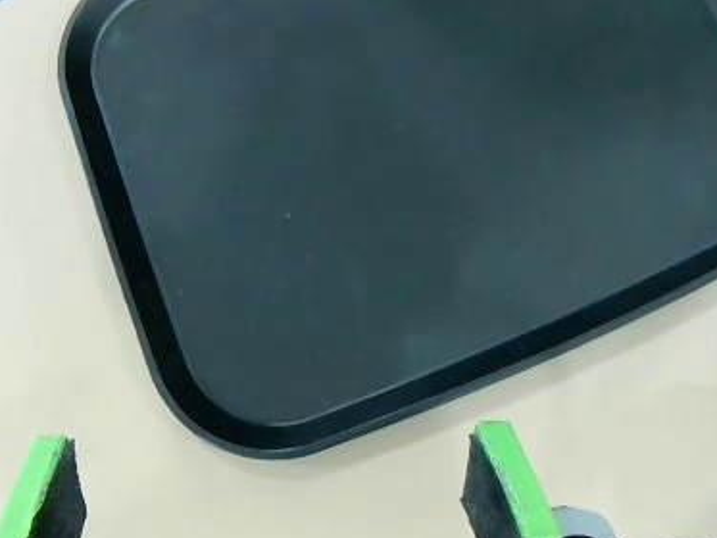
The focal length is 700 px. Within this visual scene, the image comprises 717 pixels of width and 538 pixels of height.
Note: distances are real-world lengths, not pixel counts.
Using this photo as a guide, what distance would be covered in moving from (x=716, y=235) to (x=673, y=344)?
56mm

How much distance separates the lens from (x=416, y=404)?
0.29m

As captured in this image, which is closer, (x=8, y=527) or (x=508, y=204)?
(x=8, y=527)

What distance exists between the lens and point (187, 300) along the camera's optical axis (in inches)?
12.46

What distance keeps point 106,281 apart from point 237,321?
70mm

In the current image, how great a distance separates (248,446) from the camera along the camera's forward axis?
0.29m

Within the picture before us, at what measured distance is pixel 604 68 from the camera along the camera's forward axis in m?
0.32

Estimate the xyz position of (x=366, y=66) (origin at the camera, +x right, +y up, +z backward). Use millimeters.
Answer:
(5, 98, -327)

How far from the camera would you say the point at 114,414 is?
1.034ft

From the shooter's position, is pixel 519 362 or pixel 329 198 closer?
pixel 519 362

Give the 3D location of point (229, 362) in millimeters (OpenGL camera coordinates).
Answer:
(-58, -43, -312)

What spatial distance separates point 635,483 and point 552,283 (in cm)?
10.2

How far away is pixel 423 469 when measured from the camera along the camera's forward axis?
30.4cm

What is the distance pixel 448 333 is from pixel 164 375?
128 mm

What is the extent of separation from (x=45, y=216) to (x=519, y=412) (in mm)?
252

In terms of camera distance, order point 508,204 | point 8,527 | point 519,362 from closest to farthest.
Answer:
point 8,527 < point 519,362 < point 508,204

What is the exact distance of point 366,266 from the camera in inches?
12.38

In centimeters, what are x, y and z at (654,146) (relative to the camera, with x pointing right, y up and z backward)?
(14.4, 5.8, -31.4)

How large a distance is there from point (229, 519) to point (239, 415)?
0.05 metres

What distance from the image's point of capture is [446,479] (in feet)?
0.99

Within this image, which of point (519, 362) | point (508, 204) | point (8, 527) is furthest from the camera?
point (508, 204)

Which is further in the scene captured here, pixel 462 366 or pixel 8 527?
pixel 462 366

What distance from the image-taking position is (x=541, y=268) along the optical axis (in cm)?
31.0
